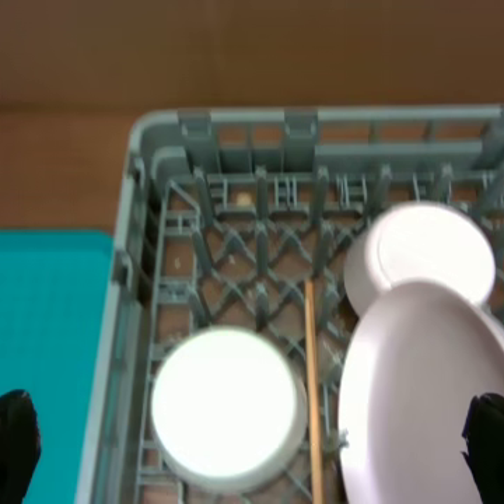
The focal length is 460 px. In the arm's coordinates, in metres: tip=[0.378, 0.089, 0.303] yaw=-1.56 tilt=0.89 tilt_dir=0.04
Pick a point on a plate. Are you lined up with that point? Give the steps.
Plate: at (440, 392)
Where the gripper would land if it went straight down: (263, 455)
Error right in the image ≈ 0.111 m
Error up in the image ≈ 0.037 m
Image right, in the arm's axes = (cos(yaw), sin(yaw)) = (cos(-1.56), sin(-1.56)) = (0.011, -1.000)
Image up, in the arm's axes = (-sin(yaw), cos(yaw)) = (1.000, 0.011)
Move = error right * image right + error up * image up = 0.111 * (0.011, -1.000) + 0.037 * (1.000, 0.011) = (0.038, -0.111) m
New position = tip + move = (0.378, 0.089) + (0.038, -0.111) = (0.416, -0.022) m
Length of the move = sqrt(0.038^2 + (-0.111)^2) = 0.117 m
Lined up (within 0.02 m)? 0.117 >= 0.02, so no
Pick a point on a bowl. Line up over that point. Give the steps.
Bowl: at (226, 406)
Where the gripper would land if it went straight down: (263, 455)
Error right in the image ≈ -0.025 m
Error up in the image ≈ 0.030 m
Image right, in the arm's axes = (cos(yaw), sin(yaw)) = (cos(-1.56), sin(-1.56)) = (0.011, -1.000)
Image up, in the arm's axes = (-sin(yaw), cos(yaw)) = (1.000, 0.011)
Move = error right * image right + error up * image up = -0.025 * (0.011, -1.000) + 0.030 * (1.000, 0.011) = (0.030, 0.025) m
New position = tip + move = (0.378, 0.089) + (0.030, 0.025) = (0.408, 0.114) m
Length of the move = sqrt(0.030^2 + 0.025^2) = 0.039 m
Lined up already (within 0.02 m)? 0.039 >= 0.02, so no
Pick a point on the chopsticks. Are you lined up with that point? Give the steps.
Chopsticks: at (308, 349)
Where the gripper would land if it went straight down: (263, 455)
Error right in the image ≈ 0.038 m
Error up in the image ≈ 0.087 m
Image right, in the arm's axes = (cos(yaw), sin(yaw)) = (cos(-1.56), sin(-1.56)) = (0.011, -1.000)
Image up, in the arm's axes = (-sin(yaw), cos(yaw)) = (1.000, 0.011)
Move = error right * image right + error up * image up = 0.038 * (0.011, -1.000) + 0.087 * (1.000, 0.011) = (0.087, -0.037) m
New position = tip + move = (0.378, 0.089) + (0.087, -0.037) = (0.465, 0.052) m
Length of the move = sqrt(0.087^2 + (-0.037)^2) = 0.095 m
Lined up (within 0.02 m)? 0.095 >= 0.02, so no
